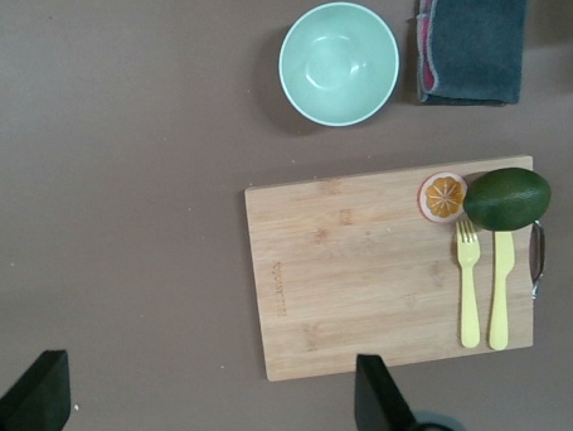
[request] What is the distance between the camera and the surface at column 239, row 388?
[reply] About 0.610 metres
[request] What is the distance between the camera and the surface at column 147, row 395?
[reply] About 0.599 metres
[request] What is the distance between the camera and the wooden cutting board at column 372, row 270?
[reply] About 0.579 metres
[request] What is the distance between the camera and the surface at column 572, row 96?
[reply] About 0.568 metres
[request] What is the distance between the camera and the surface at column 268, row 61?
[reply] About 0.523 metres
